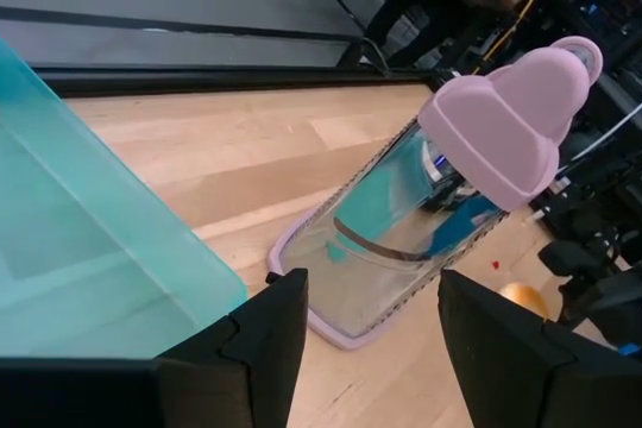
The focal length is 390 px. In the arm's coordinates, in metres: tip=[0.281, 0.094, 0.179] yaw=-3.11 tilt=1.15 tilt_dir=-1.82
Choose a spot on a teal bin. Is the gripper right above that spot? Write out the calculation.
Teal bin: pixel (88, 278)
Going straight down, the gripper lands at: (188, 426)
Gap right in the image ≈ -0.085 m
Gap up in the image ≈ 0.076 m
Image right, in the arm's axes = (cos(yaw), sin(yaw)) = (cos(-3.11), sin(-3.11)) = (-1.000, -0.032)
Image up, in the arm's axes = (-sin(yaw), cos(yaw)) = (0.032, -1.000)
Move = gap right * image right + gap up * image up = -0.085 * (-1.000, -0.032) + 0.076 * (0.032, -1.000) = (0.087, -0.073) m
Target = tip + move = (0.281, 0.094) + (0.087, -0.073) = (0.368, 0.021) m
Length of the move = sqrt(0.087^2 + (-0.073)^2) = 0.114 m
Lined up (within 0.02 m)? 0.114 >= 0.02, so no
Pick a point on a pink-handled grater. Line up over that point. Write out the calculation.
Pink-handled grater: pixel (466, 165)
Going straight down, the gripper lands at: (188, 426)
Gap right in the image ≈ 0.070 m
Gap up in the image ≈ 0.096 m
Image right, in the arm's axes = (cos(yaw), sin(yaw)) = (cos(-3.11), sin(-3.11)) = (-1.000, -0.032)
Image up, in the arm's axes = (-sin(yaw), cos(yaw)) = (0.032, -1.000)
Move = gap right * image right + gap up * image up = 0.070 * (-1.000, -0.032) + 0.096 * (0.032, -1.000) = (-0.067, -0.098) m
Target = tip + move = (0.281, 0.094) + (-0.067, -0.098) = (0.214, -0.004) m
Length of the move = sqrt((-0.067)^2 + (-0.098)^2) = 0.119 m
Lined up before moving (within 0.02 m)? 0.119 >= 0.02, so no
